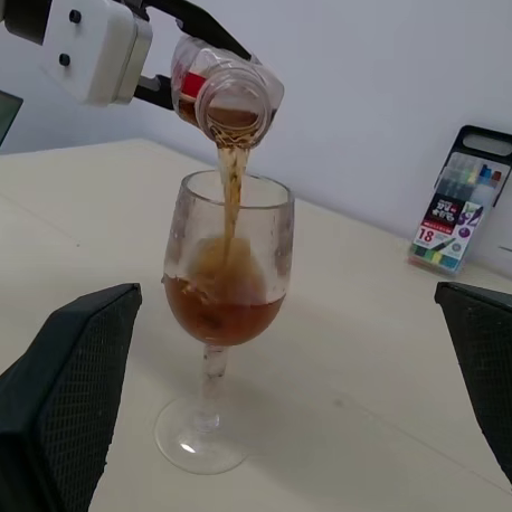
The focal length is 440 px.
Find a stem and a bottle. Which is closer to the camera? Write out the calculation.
Stem: at (214, 353), depth ≈ 25.5 cm
Bottle: at (226, 94), depth ≈ 21.5 cm
Compare the depths: 21.5 < 25.5
Closer to the camera: bottle
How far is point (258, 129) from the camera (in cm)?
22.5
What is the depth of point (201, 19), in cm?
25.1
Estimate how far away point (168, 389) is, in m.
0.32
